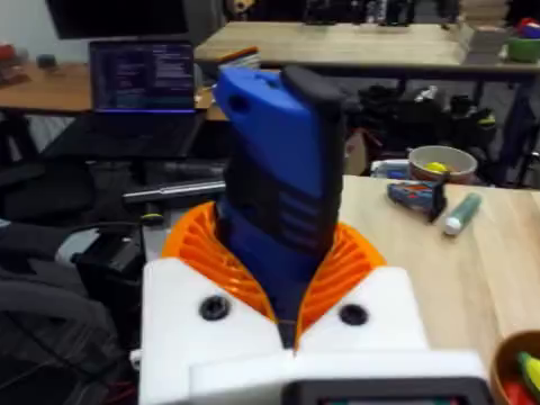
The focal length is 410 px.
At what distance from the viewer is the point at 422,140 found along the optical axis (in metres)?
2.517

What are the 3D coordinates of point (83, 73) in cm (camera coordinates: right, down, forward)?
(-86.1, -59.8, 192.9)

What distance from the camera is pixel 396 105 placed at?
2.609 meters

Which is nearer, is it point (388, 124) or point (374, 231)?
point (374, 231)

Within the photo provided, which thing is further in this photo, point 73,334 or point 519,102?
point 519,102

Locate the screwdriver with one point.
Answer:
(279, 192)

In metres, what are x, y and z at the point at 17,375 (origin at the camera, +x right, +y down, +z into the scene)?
(-0.913, 0.626, 1.531)

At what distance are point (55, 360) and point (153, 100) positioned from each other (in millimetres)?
1070

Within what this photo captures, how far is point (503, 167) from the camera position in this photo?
213.0cm

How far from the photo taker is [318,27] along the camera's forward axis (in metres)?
2.662

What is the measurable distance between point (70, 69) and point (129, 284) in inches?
74.42

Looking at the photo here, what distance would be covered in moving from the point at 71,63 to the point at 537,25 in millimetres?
2160

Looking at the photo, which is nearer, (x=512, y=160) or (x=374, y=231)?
(x=374, y=231)

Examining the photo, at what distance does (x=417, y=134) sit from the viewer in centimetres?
254.7

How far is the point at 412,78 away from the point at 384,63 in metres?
0.155

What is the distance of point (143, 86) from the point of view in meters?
1.189

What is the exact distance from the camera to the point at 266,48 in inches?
89.18

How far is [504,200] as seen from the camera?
0.837 metres
